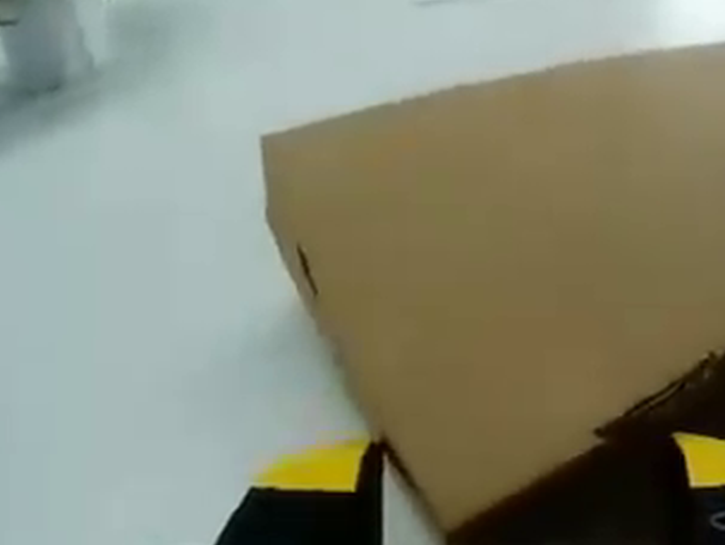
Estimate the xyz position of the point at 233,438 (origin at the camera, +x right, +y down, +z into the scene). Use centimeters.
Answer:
(-6.1, 7.3, 21.3)

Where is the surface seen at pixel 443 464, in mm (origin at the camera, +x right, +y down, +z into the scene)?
(15, 40, 99)

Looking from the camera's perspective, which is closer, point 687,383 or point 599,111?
point 687,383

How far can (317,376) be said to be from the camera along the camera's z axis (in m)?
0.229

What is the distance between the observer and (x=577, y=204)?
0.143m

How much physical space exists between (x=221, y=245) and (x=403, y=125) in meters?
0.153

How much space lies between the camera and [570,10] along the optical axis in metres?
0.495

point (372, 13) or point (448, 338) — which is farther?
point (372, 13)

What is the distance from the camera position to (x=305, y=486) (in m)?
0.098

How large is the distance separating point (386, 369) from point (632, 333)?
0.061 metres

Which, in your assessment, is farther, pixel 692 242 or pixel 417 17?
pixel 417 17

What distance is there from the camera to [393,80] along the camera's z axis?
399 millimetres

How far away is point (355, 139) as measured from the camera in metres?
0.177

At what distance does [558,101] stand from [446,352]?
0.123 metres

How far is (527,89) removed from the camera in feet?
0.622

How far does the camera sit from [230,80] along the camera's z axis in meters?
0.430

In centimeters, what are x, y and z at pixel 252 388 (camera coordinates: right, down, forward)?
(-5.3, 5.3, 22.9)

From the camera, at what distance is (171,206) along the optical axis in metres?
0.321

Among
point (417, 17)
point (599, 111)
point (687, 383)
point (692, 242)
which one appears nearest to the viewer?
point (687, 383)

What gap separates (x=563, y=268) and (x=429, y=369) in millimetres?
47

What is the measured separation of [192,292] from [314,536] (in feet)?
0.686

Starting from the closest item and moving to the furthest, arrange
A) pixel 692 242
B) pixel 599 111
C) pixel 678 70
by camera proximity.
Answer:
pixel 692 242, pixel 599 111, pixel 678 70

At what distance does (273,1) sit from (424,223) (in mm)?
552
